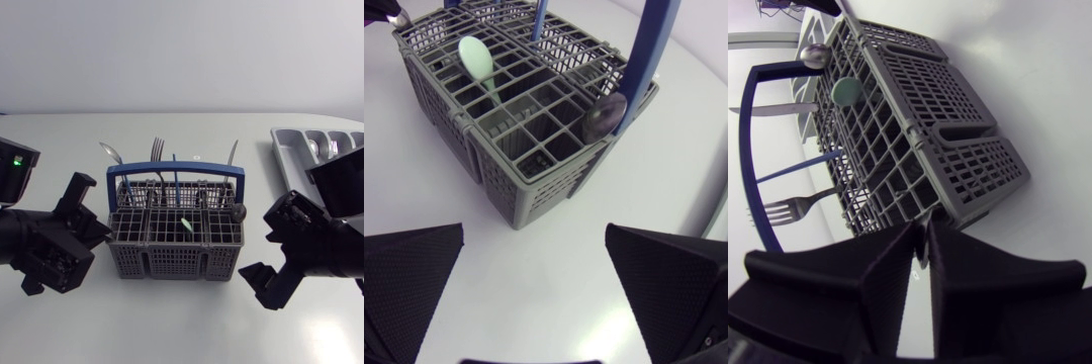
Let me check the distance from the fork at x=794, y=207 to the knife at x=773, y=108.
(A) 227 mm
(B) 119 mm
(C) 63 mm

B

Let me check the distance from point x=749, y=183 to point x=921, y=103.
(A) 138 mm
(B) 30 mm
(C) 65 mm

A

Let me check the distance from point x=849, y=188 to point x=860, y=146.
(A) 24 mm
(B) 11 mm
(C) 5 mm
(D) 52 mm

D

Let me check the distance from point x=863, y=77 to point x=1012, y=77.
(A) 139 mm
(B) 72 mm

A

